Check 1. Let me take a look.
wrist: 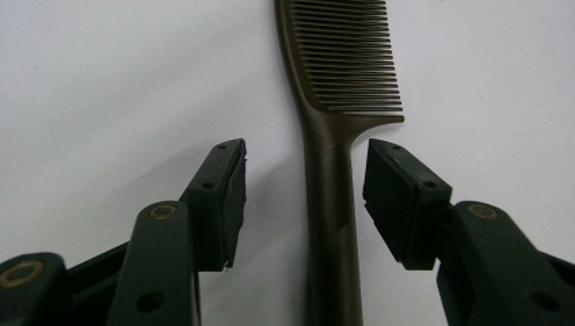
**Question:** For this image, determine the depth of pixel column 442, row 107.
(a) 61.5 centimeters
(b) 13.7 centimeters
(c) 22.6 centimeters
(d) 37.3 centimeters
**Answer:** b

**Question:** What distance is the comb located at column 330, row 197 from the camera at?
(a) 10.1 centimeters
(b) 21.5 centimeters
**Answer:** a

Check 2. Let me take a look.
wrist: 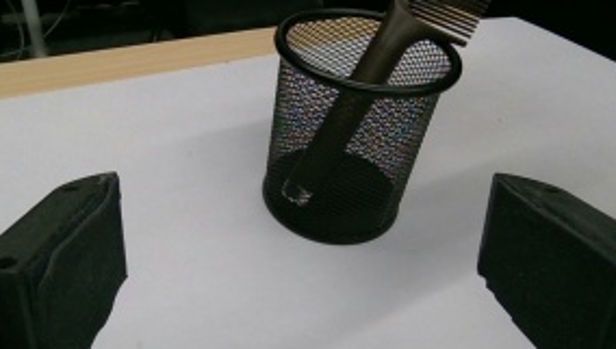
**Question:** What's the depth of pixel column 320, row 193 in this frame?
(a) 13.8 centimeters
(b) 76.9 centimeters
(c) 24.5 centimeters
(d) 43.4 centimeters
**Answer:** c

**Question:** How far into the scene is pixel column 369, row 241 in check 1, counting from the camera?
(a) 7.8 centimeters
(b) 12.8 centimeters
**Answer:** b

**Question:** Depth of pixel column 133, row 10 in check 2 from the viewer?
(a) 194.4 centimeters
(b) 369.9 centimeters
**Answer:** a

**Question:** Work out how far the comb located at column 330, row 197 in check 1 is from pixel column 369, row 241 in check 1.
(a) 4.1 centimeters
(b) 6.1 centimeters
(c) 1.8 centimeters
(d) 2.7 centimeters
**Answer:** a

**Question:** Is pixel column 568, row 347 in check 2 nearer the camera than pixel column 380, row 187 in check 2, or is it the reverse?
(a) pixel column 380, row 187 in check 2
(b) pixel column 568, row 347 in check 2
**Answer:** b

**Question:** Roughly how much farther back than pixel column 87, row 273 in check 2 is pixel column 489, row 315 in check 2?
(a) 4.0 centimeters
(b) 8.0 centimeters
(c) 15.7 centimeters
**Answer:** c

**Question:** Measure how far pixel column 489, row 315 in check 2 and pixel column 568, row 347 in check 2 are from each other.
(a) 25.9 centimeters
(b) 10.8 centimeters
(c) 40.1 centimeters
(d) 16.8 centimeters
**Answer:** d

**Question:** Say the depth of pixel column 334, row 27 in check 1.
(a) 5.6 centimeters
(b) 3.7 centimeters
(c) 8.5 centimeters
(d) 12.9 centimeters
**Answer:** d

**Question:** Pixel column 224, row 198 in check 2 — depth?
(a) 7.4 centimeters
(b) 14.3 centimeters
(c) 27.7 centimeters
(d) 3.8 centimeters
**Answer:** c

